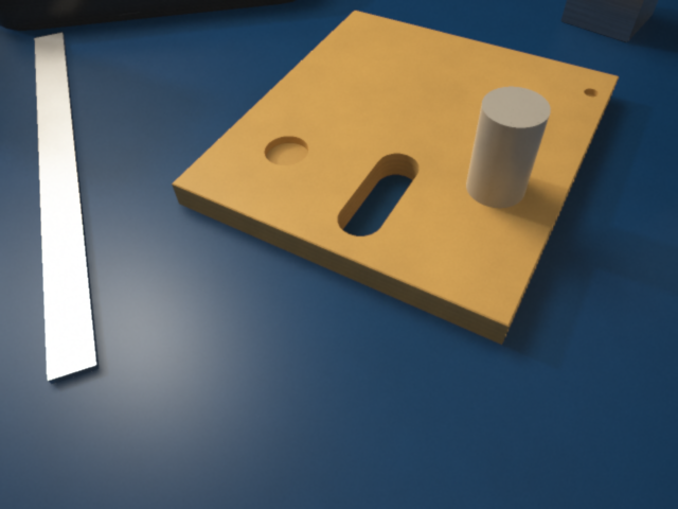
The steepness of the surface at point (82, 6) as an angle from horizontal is 90°.
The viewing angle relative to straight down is 39°.
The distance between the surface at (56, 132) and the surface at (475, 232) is 22.7 centimeters.
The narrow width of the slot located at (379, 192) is 2.0 centimeters.
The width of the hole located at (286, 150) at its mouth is 2.1 centimeters.
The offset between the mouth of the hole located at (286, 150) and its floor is 0.4 centimeters.
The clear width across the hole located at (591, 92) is 0.7 centimeters.
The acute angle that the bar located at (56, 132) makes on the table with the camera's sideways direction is 70°.
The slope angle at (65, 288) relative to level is 0°.
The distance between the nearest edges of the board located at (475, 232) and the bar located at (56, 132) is 4.4 centimeters.
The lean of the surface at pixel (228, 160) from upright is 90°.
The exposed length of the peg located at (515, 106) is 4.3 centimeters.
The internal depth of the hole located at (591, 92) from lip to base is 0.3 centimeters.
